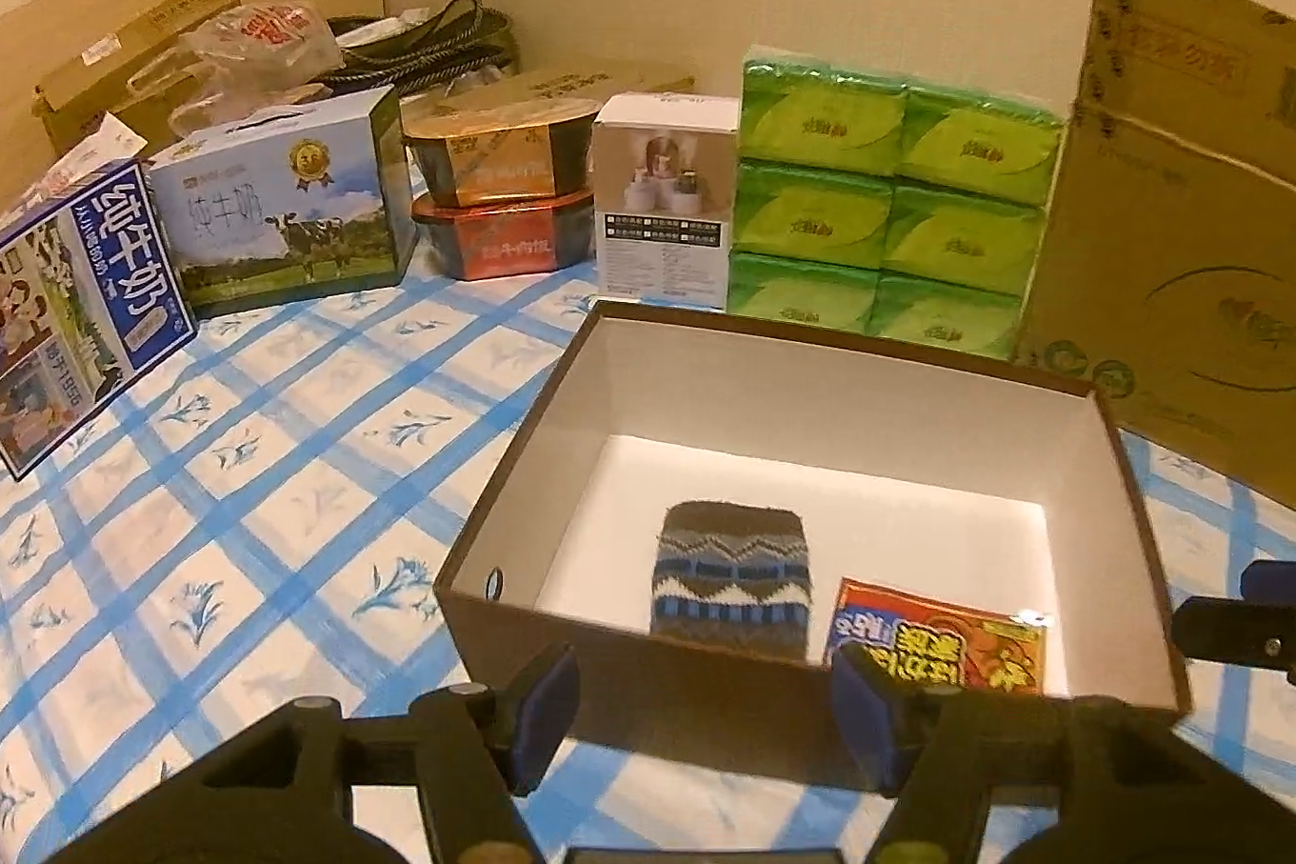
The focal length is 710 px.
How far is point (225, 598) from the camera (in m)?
0.400
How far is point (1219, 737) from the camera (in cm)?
34.9
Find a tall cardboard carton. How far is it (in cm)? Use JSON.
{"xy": [1251, 261], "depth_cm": 40.5}
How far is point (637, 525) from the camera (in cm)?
47.1
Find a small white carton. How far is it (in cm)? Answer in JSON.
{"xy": [666, 204], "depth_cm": 60.3}
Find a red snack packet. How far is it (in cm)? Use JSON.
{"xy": [937, 647], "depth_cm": 40.1}
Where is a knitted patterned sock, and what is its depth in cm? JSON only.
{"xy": [732, 580], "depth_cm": 41.3}
